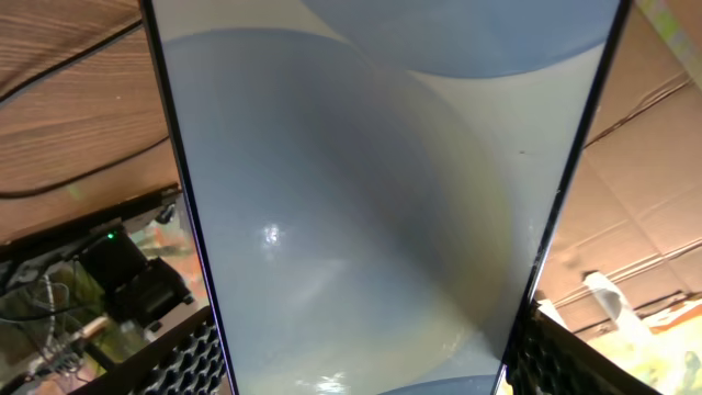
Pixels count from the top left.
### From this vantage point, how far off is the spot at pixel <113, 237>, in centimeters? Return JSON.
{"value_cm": 46.1}

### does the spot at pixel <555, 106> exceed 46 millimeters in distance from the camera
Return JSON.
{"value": true}

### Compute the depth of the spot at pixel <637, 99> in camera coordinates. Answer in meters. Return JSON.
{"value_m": 0.719}

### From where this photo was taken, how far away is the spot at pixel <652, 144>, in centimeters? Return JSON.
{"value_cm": 73.7}

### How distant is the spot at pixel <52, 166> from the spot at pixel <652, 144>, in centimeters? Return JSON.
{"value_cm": 99.5}

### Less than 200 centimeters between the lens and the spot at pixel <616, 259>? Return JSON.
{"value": true}

